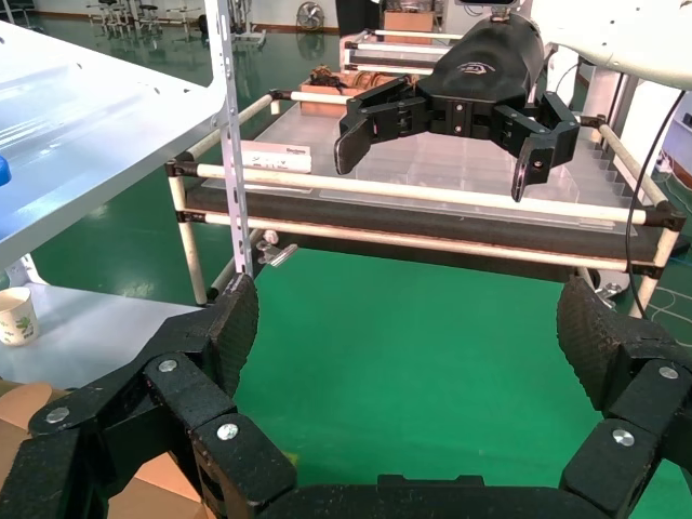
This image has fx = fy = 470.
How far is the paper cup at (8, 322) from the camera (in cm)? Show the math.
Physical size ≈ 8.9 cm
Edges: (1, 291), (14, 345)
Size in pixels = √((14 - 1)² + (345 - 291)²) = 56 px
Depth = focal length · physical size / size in pixels = 470 · 8.9 / 56 = 74.7 cm
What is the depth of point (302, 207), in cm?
102.4
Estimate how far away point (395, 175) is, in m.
1.106
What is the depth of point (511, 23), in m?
0.376
